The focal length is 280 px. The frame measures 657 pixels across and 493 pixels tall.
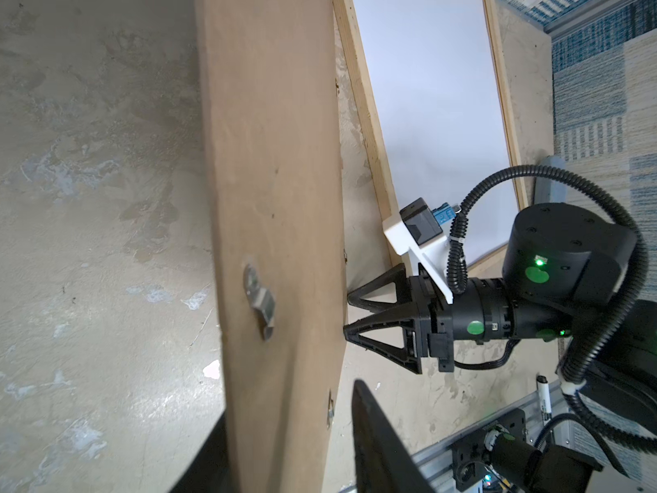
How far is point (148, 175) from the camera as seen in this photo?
0.799 feet

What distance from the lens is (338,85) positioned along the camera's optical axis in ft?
1.155

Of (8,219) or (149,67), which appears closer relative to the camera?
(8,219)

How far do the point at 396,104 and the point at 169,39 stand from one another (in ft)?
0.970

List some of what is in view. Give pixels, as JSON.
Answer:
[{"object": "brown backing board", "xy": [278, 171]}, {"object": "metal clip", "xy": [260, 302]}]

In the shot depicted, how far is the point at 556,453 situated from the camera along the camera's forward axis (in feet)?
1.420

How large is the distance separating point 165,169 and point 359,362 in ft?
1.028

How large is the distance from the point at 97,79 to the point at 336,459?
0.460 m

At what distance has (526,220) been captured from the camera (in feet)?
0.825

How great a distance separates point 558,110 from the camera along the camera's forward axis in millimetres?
676

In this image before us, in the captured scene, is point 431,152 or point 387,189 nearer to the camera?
point 387,189

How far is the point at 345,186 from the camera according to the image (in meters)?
0.359

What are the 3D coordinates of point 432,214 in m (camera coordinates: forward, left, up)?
(0.265, -0.094, 0.028)

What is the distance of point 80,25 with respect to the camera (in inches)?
8.45

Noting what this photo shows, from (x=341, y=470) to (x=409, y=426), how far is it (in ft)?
0.400

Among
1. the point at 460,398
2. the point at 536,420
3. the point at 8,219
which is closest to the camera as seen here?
the point at 8,219

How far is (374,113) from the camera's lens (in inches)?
14.87

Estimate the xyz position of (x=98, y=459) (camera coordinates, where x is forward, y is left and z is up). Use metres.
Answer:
(0.227, 0.201, -0.174)
